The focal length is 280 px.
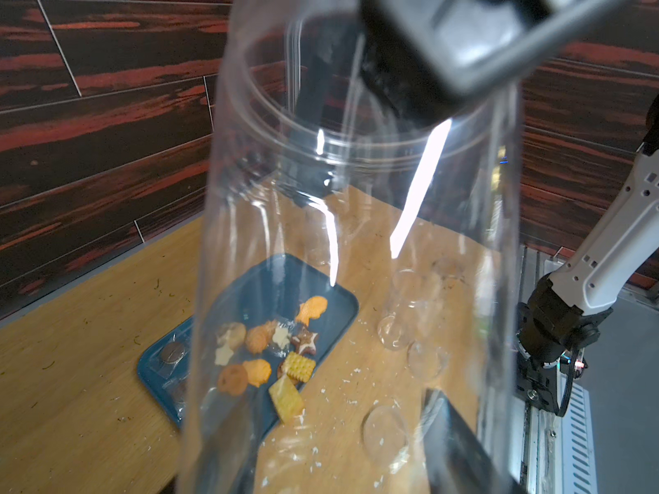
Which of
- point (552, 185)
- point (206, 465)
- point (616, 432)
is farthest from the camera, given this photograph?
point (552, 185)

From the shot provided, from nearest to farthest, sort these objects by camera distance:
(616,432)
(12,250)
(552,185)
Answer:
(616,432), (12,250), (552,185)

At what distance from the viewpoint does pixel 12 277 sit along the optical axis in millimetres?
446

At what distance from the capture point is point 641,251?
0.297m

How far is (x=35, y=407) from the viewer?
1.221ft

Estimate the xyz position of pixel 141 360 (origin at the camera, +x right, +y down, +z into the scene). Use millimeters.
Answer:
(-279, 158, 419)

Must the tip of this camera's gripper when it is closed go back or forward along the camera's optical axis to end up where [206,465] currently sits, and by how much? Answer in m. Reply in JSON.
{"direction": "back", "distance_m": 0.033}

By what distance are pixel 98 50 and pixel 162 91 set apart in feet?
0.350

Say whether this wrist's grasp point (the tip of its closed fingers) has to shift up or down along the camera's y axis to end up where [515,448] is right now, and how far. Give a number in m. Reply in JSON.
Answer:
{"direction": "down", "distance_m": 0.209}

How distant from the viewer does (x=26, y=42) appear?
1.212ft

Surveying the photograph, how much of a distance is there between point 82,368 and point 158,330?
3.90 inches

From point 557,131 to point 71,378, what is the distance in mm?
934

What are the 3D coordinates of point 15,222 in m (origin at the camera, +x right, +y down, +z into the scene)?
(-0.462, -0.033, 0.424)

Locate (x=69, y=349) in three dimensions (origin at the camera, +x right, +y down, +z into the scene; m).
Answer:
(-0.392, 0.145, 0.429)

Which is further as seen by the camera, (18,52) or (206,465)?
(18,52)

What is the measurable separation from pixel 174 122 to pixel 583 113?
807mm

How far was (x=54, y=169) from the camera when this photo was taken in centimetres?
43.9

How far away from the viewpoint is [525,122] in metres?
0.573

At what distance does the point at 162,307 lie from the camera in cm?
49.3

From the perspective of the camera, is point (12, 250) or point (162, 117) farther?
point (162, 117)

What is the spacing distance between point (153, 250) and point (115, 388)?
0.272 meters

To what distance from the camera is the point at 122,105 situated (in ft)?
1.589

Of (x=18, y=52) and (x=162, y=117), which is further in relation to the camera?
(x=162, y=117)

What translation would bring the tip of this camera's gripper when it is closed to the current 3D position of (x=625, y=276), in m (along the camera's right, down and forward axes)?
(0.352, -0.019, 0.225)

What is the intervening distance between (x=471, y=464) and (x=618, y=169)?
745 mm

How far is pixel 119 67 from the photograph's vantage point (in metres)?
0.461

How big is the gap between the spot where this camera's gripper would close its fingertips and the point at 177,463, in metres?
0.361
